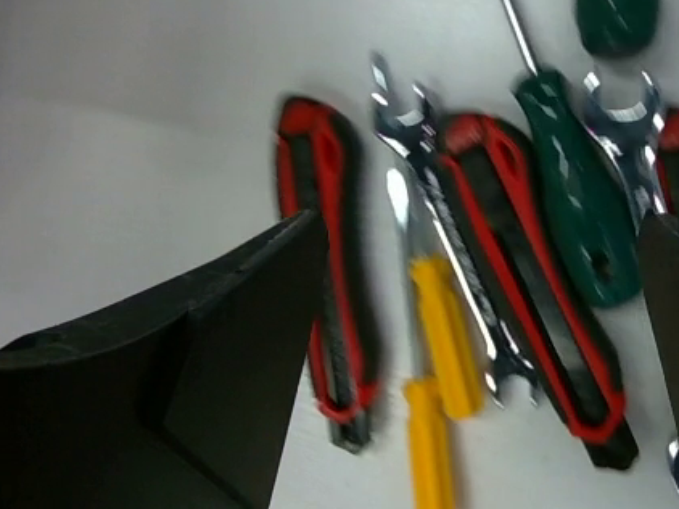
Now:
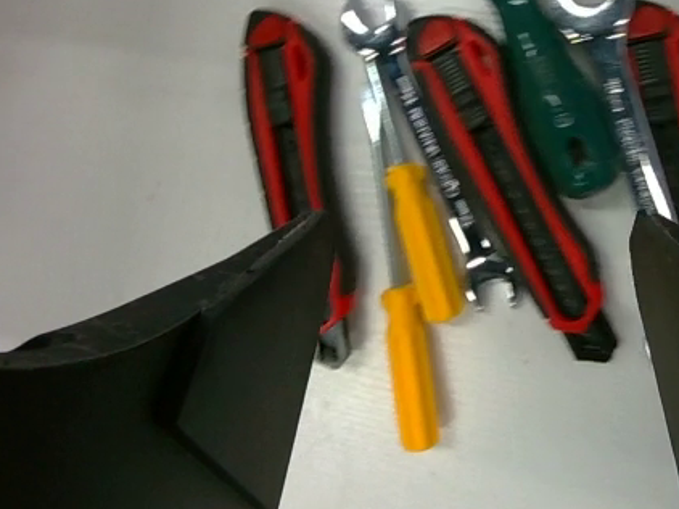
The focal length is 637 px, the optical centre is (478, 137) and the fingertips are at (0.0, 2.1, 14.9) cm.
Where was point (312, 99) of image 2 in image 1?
[341, 190]
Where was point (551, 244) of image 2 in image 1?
[573, 348]
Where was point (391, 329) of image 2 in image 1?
[412, 419]
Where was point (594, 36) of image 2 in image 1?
[624, 141]
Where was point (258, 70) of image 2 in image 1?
[288, 157]
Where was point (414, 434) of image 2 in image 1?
out of view
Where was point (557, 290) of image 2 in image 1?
[578, 395]
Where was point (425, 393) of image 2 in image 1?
[443, 483]
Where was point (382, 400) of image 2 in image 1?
[401, 485]
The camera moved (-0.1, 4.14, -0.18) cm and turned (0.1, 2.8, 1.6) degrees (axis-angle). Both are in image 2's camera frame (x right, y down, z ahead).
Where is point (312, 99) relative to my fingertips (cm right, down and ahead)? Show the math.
In image 1: (341, 190)
Lens distortion: small
With the camera's turn undone = (341, 190) rotated by (-0.1, -2.8, -1.6) degrees = (310, 196)
Parallax in y = 196 - 99 = 97 px
Pixels from centre = 196 - 137 = 59 px
Depth = (focal length * move down - pixels from centre * move ahead) / parallax = (637 * 4.14 - 59 * (-0.18)) / 97 = (2637.18 - (-10.62)) / 97 = 2647.8 / 97 = 27.3 cm
Right of the camera = (x - centre x) * depth / focal length = (312 - 478) * 27.3 / 637 = -7.1 cm
Down from the camera = (y - centre y) * depth / focal length = (99 - 137) * 27.3 / 637 = -1.6 cm
From the fingertips = (right, down, depth) - fingertips = (-7.1, -1.6, 27.3) - (0.0, 2.1, 14.9) = (-7.1, -3.7, 12.4) cm
Between the fingers? no
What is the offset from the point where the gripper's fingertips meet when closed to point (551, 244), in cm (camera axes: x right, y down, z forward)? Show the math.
In image 1: (573, 348)
Lens distortion: small
With the camera's turn undone = (573, 348) rotated by (-0.1, -2.8, -1.6) degrees = (547, 346)
Parallax in y = 346 - 244 = 102 px
Pixels from centre = 346 - 137 = 209 px
Depth = (focal length * move down - pixels from centre * move ahead) / parallax = (637 * 4.14 - 209 * (-0.18)) / 102 = (2637.18 - (-37.62)) / 102 = 2674.8 / 102 = 26.2 cm
Right of the camera = (x - centre x) * depth / focal length = (551 - 478) * 26.2 / 637 = 3.0 cm
Down from the camera = (y - centre y) * depth / focal length = (244 - 137) * 26.2 / 637 = 4.4 cm
From the fingertips = (right, down, depth) - fingertips = (3.0, 4.4, 26.2) - (0.0, 2.1, 14.9) = (3.0, 2.3, 11.3) cm
Between the fingers? no
